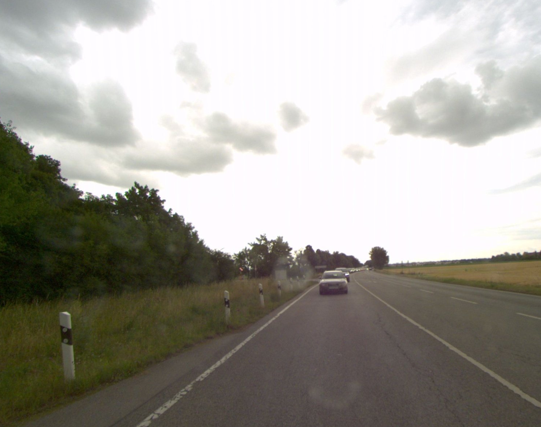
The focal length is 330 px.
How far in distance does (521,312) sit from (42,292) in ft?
66.5

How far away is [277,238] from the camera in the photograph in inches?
3095

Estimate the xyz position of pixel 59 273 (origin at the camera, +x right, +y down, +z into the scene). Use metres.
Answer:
(-10.13, 3.13, 17.96)

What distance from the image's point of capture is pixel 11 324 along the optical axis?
10815 millimetres

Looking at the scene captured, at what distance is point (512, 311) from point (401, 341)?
640 centimetres

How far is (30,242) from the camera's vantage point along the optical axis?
1802 centimetres

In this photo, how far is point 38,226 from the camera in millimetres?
19607

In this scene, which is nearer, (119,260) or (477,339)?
(477,339)

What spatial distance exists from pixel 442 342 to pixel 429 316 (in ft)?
12.5

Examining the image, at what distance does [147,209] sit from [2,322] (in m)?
29.7

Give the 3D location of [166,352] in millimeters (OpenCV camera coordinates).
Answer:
(-2132, 2934, 7030)

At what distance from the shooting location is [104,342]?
8.77 m

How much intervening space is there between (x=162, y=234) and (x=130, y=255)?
29.0ft

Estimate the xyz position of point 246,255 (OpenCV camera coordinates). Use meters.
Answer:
(-4.65, 9.29, 73.85)

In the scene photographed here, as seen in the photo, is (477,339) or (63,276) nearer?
(477,339)

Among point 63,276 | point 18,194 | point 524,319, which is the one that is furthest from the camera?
point 63,276

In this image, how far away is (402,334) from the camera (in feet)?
23.8

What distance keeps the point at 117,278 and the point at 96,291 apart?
1599 millimetres

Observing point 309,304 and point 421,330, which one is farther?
point 309,304

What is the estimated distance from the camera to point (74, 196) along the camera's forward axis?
35936 mm

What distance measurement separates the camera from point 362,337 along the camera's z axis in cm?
723

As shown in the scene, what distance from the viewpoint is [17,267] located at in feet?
60.2

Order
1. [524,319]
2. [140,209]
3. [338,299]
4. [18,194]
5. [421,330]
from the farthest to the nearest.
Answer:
[140,209], [338,299], [18,194], [524,319], [421,330]
